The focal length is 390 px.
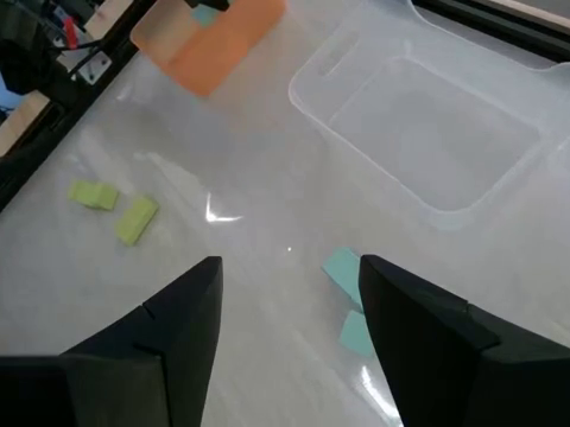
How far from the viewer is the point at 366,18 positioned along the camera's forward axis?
45.4cm

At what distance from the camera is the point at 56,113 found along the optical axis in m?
0.629

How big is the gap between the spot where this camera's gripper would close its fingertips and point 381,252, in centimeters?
26.8

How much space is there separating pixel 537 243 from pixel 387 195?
0.126m

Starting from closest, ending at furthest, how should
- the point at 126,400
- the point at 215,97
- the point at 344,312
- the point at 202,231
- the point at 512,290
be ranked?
the point at 126,400
the point at 512,290
the point at 344,312
the point at 202,231
the point at 215,97

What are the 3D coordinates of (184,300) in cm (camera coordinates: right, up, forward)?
(-2.0, -1.7, 7.6)

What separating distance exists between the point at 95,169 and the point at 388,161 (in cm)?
42.2

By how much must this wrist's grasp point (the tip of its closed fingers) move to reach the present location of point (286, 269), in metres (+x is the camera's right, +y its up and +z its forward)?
(-0.003, -0.039, 0.283)

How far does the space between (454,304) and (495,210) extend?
299mm

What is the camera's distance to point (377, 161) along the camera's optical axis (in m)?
0.393

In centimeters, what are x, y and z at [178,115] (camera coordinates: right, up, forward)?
(-14.7, 13.5, 52.5)

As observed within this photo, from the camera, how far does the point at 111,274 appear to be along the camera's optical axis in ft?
1.578

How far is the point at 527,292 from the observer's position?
0.310 metres

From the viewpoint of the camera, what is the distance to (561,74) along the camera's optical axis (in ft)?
1.155

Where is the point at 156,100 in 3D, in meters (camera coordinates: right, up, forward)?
(-0.190, 0.167, 0.556)

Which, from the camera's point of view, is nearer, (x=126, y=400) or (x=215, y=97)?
(x=126, y=400)

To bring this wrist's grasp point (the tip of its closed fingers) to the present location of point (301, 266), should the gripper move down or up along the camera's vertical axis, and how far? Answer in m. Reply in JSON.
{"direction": "down", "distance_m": 0.034}

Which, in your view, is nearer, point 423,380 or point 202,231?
point 423,380

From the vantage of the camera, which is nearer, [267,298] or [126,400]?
[126,400]

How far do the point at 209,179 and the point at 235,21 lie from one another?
19.6 centimetres

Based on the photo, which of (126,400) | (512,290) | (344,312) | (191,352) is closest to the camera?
(126,400)

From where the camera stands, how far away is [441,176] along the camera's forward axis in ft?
1.195

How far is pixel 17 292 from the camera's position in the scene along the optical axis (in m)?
0.542

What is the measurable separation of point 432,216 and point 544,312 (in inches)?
4.35

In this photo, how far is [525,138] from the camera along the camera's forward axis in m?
0.347

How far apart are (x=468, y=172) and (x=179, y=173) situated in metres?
0.330

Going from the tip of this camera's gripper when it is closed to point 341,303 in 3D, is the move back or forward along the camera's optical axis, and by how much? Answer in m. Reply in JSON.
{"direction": "forward", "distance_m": 0.252}
